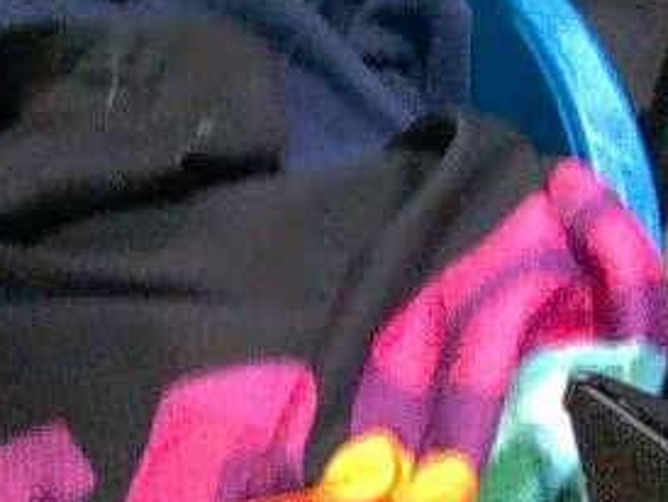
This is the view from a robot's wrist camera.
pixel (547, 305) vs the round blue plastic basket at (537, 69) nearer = Pixel (547, 305)
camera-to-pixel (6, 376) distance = 156mm
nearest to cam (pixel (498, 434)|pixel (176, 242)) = Pixel (498, 434)
